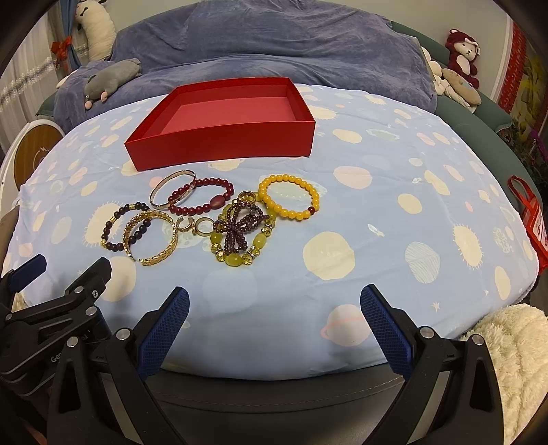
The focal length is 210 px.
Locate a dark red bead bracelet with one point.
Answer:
[202, 207]

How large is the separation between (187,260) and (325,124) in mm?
300

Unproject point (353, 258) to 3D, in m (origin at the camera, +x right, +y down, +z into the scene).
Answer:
(0.069, 0.025, 0.178)

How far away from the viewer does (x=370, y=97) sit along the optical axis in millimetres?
448

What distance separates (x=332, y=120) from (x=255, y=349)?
362mm

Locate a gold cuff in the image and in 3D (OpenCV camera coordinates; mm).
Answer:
[171, 236], at (-99, 6, 187)

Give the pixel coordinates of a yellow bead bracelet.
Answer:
(291, 212)

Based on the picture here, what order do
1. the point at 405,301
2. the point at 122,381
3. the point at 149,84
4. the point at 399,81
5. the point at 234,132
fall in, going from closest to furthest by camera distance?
the point at 122,381, the point at 405,301, the point at 234,132, the point at 149,84, the point at 399,81

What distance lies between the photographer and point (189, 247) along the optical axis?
181mm

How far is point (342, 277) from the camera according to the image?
16.7 centimetres

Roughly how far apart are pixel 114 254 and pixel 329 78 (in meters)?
1.030

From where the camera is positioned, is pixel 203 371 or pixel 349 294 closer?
pixel 203 371

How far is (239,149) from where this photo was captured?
24.2cm

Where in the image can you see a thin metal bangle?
[156,197]

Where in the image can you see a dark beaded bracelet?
(109, 225)

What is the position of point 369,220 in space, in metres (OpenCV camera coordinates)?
(0.097, -0.010, 0.203)

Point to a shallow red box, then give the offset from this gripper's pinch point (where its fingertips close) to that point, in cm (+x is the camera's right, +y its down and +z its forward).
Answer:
(219, 151), offset (-6.9, -13.3, 11.0)

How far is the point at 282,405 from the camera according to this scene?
10.9 centimetres

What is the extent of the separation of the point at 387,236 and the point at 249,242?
134mm

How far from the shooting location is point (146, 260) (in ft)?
0.545

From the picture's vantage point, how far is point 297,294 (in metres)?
0.159

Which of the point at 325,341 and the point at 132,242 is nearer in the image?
the point at 325,341

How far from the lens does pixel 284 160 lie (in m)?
0.254
